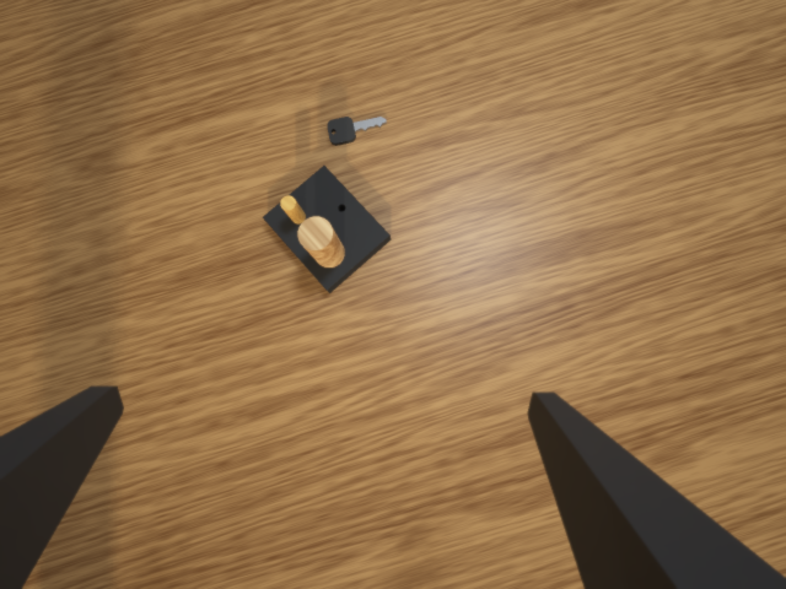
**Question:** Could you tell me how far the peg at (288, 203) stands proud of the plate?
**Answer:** Roughly 1.0 in

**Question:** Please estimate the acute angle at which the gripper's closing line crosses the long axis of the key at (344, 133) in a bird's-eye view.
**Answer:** Roughly 13 deg

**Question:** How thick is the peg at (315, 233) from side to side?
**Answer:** Roughly 0.8 in

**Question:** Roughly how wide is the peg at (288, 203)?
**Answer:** Roughly 0.4 in

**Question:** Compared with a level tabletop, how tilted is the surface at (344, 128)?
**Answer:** Roughly 0 deg

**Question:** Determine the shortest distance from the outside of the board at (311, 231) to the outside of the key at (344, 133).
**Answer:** Roughly 0.8 in

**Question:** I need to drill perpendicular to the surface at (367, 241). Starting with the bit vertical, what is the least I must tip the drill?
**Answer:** Roughly 0 deg

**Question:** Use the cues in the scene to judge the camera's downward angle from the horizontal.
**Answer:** Roughly 80 deg

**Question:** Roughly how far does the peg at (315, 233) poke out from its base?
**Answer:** Roughly 1.7 in

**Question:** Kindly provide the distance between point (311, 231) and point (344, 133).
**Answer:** Roughly 4.1 in

